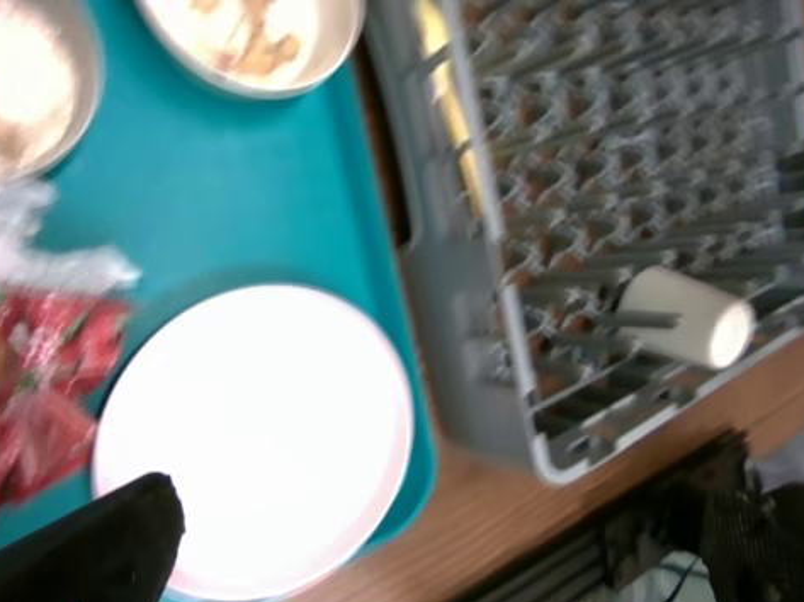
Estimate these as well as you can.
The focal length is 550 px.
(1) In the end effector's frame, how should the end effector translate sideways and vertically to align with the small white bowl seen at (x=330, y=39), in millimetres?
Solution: Left by 69 millimetres, then up by 72 millimetres
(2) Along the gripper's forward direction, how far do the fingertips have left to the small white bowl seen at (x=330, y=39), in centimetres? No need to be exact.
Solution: 30 centimetres
